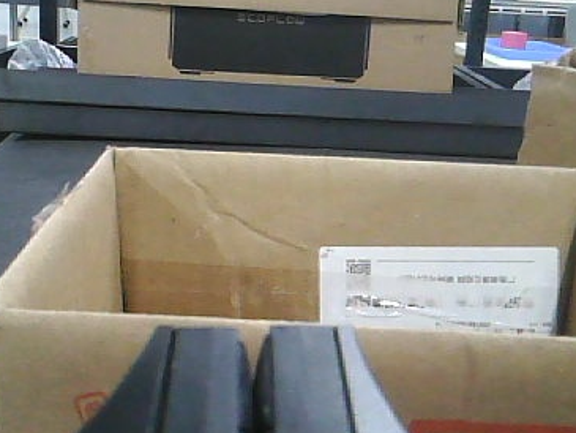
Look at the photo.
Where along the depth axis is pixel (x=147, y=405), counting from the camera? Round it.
8 centimetres.
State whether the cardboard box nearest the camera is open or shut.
Open at the top
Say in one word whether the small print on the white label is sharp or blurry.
Blurry
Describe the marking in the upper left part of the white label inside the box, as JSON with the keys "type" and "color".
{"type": "square QR-like code", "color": "black"}
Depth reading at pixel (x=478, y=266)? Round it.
36 centimetres.
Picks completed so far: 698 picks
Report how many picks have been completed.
698 picks
